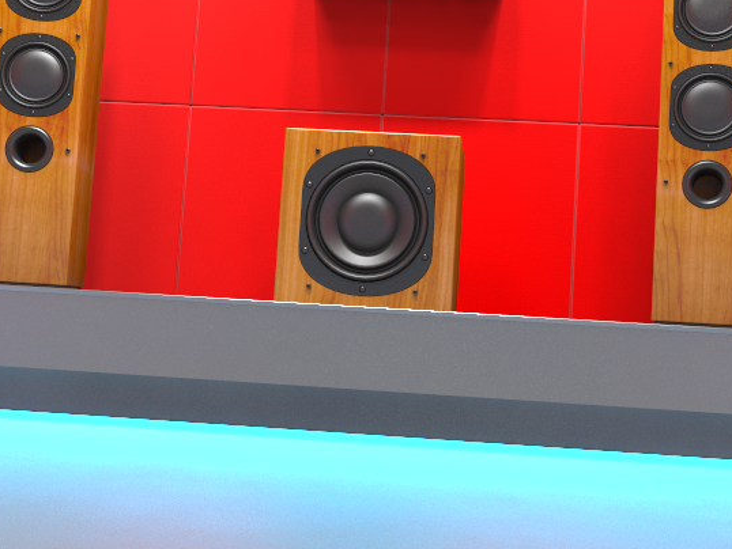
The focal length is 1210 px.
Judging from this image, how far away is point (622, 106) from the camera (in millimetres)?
2998

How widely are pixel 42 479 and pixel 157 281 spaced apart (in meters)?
1.53

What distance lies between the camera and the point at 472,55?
3.04 m

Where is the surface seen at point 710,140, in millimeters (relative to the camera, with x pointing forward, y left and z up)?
(2449, -709, 275)

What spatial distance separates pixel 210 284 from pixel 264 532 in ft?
5.97

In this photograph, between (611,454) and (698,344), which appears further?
(611,454)

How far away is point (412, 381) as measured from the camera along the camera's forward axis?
7.34 ft

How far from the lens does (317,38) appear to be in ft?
10.1

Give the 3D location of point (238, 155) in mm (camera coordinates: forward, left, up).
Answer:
(3097, 326, 306)

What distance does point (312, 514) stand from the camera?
1442mm

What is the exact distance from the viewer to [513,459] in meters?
2.14

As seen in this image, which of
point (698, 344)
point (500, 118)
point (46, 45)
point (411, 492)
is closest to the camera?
point (411, 492)

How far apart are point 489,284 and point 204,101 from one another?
87 centimetres

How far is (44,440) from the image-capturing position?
2016mm

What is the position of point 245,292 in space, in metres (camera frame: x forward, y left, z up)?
(3.08, 0.30, -0.05)

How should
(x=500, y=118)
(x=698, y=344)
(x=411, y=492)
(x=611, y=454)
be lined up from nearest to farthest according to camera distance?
(x=411, y=492) < (x=698, y=344) < (x=611, y=454) < (x=500, y=118)

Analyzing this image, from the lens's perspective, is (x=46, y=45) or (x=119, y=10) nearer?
(x=46, y=45)

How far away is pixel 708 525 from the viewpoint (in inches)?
60.2

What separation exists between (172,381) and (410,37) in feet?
3.69

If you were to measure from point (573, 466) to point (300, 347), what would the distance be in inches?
21.5

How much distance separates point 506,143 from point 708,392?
1039 mm

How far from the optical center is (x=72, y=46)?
2.60m

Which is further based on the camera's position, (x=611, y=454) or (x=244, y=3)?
(x=244, y=3)
